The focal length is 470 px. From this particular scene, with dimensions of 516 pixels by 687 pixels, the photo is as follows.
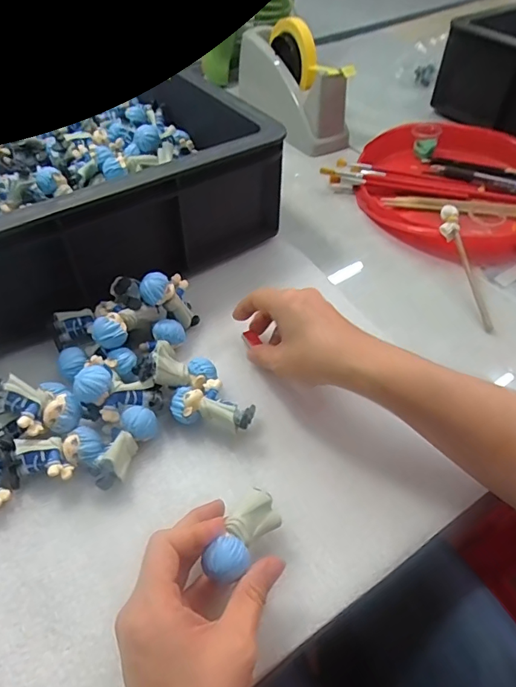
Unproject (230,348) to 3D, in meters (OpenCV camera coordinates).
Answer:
(-0.024, 0.004, 0.413)

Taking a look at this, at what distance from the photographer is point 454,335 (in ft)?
1.44

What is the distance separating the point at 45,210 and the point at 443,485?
0.36 m

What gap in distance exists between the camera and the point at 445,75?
70.8 centimetres

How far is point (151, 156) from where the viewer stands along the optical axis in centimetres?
49.5

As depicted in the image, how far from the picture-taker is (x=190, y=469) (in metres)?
0.34

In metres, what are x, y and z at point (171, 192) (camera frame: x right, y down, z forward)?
(-0.075, -0.130, 0.400)

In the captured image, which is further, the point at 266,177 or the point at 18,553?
the point at 266,177

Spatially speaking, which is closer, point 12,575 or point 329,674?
point 12,575

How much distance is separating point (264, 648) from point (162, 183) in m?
0.34

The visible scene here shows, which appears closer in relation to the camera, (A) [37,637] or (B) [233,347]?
(A) [37,637]

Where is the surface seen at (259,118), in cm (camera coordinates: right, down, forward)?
(0.1, -22.3, 45.9)

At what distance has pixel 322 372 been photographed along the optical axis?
1.039 feet

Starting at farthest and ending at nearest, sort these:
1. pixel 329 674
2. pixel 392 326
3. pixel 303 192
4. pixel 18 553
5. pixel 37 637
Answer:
pixel 303 192
pixel 329 674
pixel 392 326
pixel 18 553
pixel 37 637

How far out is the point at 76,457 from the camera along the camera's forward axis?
324 millimetres

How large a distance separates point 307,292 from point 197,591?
0.699 feet

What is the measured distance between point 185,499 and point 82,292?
0.21 m

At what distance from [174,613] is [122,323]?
0.721 feet

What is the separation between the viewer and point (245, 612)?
242mm

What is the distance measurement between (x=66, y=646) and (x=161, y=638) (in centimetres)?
9.2

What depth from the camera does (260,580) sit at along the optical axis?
257mm

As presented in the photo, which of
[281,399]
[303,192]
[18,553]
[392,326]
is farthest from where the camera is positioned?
[303,192]

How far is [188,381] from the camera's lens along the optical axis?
0.37m
